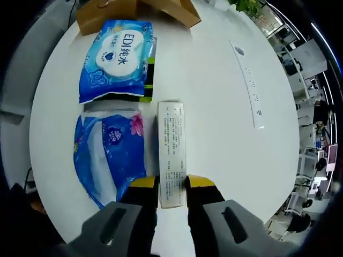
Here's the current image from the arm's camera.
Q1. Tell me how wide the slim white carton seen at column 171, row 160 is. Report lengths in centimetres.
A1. Roughly 2.7 centimetres.

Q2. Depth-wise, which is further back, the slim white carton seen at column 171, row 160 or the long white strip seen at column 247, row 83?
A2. The long white strip.

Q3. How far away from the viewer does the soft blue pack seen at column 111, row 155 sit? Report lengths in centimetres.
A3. Roughly 9.8 centimetres.

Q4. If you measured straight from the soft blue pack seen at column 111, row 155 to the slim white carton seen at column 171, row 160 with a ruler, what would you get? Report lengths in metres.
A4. Roughly 0.061 metres.

